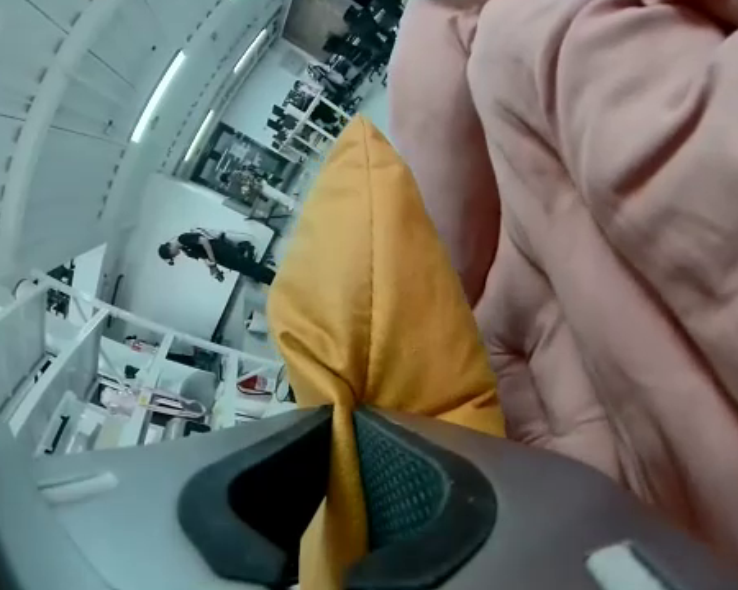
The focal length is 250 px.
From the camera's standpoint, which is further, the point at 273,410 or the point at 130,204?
the point at 130,204

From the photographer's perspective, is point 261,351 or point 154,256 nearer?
point 261,351

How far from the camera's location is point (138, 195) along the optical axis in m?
3.213

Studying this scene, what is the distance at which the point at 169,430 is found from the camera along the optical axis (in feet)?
3.143

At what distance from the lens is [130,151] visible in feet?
7.311

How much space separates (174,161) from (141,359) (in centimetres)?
487.9

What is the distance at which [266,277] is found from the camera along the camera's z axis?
9.961 ft

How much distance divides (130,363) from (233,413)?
2.791 feet

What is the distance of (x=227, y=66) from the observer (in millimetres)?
3364

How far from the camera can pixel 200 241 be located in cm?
244.8

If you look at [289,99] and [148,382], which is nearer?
[148,382]

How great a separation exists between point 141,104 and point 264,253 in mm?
3376

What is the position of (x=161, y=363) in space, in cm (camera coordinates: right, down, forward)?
(-105.7, 36.6, 101.1)

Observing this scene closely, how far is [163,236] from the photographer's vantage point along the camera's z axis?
3682mm

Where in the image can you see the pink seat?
(642,204)

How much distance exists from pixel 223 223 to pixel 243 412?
3.827m

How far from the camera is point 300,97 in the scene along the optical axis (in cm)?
320.0

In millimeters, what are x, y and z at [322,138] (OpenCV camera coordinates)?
(-849, -2982, 4157)
